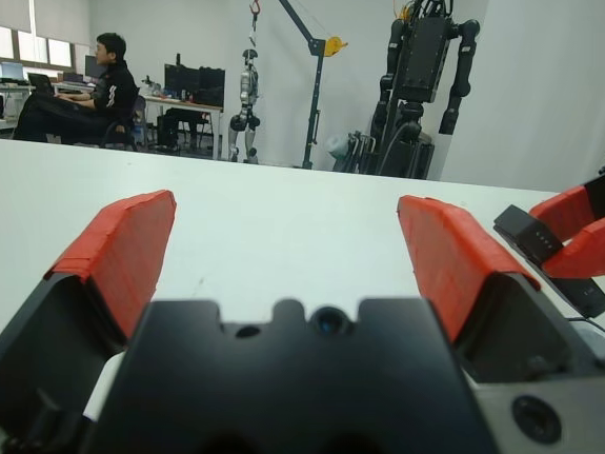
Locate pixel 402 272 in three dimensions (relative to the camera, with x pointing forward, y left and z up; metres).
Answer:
(0.311, -0.097, -0.044)

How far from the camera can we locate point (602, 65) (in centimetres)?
178.5

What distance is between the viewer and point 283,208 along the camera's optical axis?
432mm

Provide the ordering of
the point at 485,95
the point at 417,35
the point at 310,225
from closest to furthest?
1. the point at 310,225
2. the point at 417,35
3. the point at 485,95

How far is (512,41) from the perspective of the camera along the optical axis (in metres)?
1.73

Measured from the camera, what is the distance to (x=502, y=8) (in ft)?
5.51

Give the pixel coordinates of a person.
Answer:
[103, 76]

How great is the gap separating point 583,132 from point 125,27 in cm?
364.1

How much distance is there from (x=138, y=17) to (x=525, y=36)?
9.979 ft

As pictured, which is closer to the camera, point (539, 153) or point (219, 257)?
point (219, 257)

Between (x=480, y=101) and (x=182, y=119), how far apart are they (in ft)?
6.82

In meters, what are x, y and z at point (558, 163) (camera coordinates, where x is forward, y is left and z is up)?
(1.980, -1.552, 0.383)

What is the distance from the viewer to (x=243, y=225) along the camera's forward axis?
349mm

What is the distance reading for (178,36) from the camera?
2893mm

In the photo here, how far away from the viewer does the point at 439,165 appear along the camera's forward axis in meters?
1.93

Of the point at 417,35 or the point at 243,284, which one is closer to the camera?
the point at 243,284

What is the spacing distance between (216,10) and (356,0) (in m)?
1.52

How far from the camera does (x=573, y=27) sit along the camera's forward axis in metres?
1.72
